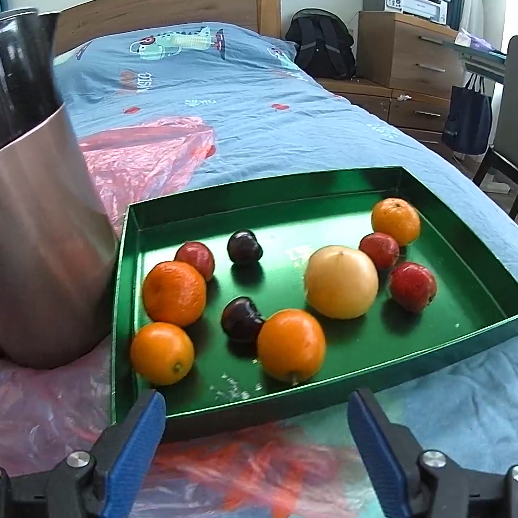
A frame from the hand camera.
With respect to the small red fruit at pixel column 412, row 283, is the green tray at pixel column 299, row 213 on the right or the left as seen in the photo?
Left
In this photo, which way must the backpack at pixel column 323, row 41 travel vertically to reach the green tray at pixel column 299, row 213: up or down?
Down
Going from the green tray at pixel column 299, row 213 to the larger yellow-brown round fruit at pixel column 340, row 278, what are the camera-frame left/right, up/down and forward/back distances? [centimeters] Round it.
1 cm to the right, 7 cm down and 11 cm back
